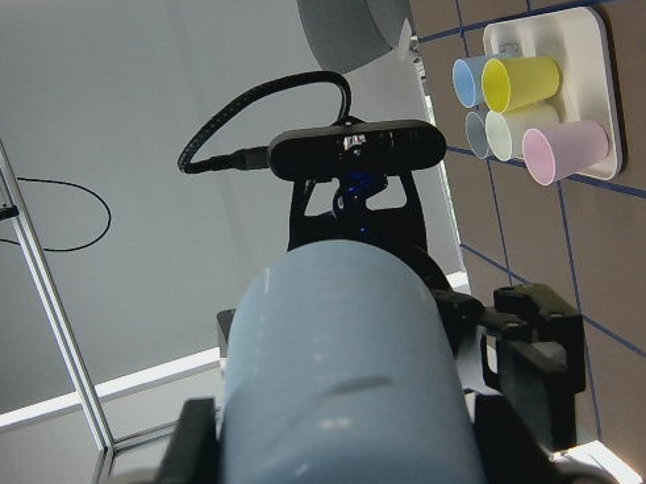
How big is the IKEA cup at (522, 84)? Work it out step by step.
Real span ~ 10.3 cm
Endpoints: (482, 84), (559, 84)
Span in pixels = 559 - 482 = 77 px
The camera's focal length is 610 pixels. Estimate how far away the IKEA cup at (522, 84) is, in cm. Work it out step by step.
Distance = focal length * real span / span in pixels = 610 * 10.3 / 77 = 81.6 cm
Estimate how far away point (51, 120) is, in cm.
235.7
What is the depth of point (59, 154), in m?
2.386
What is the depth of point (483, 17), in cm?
101.3
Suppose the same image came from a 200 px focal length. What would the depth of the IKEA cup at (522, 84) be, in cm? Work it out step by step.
Distance = focal length * real span / span in pixels = 200 * 10.3 / 77 = 26.8 cm
